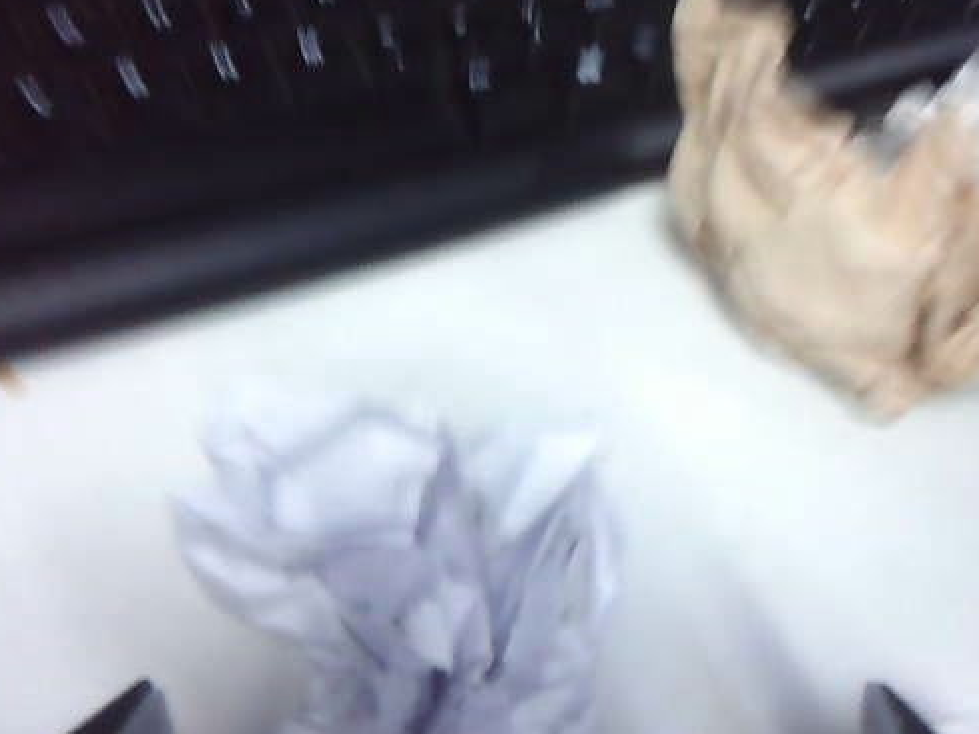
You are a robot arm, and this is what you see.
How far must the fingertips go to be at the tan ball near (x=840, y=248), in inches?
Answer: about 4.8in
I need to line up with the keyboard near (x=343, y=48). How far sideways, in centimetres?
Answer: 5.3cm to the left
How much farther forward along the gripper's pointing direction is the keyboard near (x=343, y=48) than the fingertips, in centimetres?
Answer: about 15.8cm
